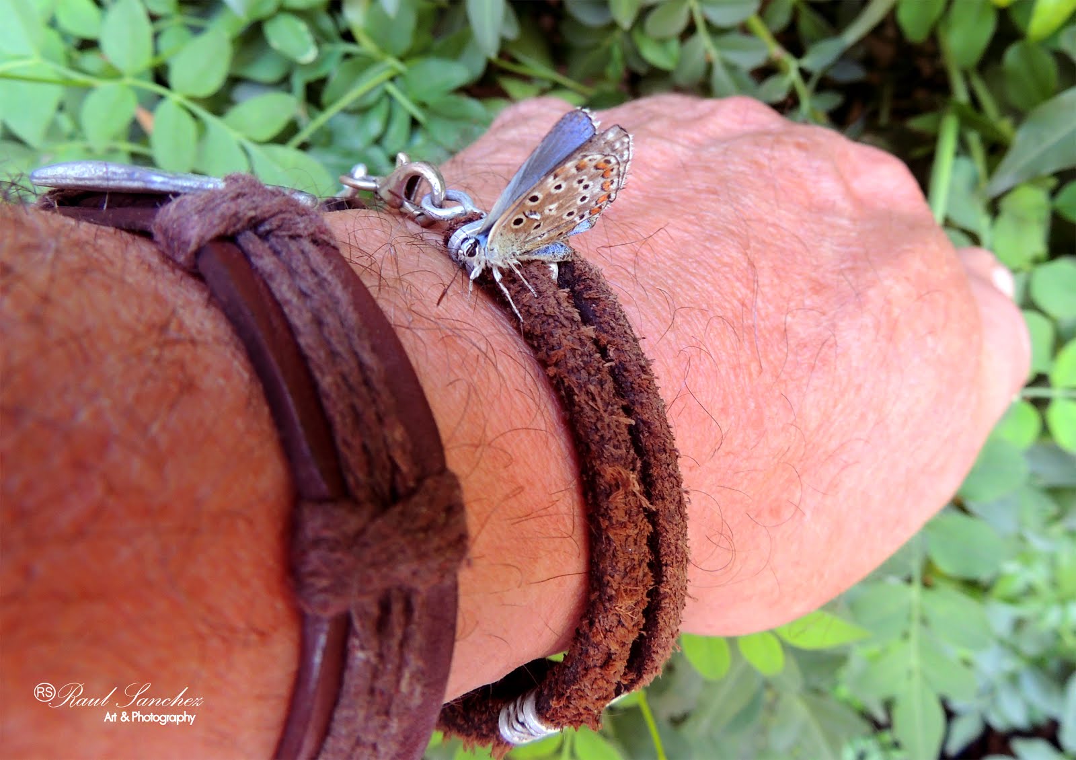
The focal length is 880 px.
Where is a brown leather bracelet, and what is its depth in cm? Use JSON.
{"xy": [329, 457], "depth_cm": 9.0}
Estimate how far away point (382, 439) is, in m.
0.092
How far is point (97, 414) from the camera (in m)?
0.082
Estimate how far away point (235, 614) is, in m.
0.088
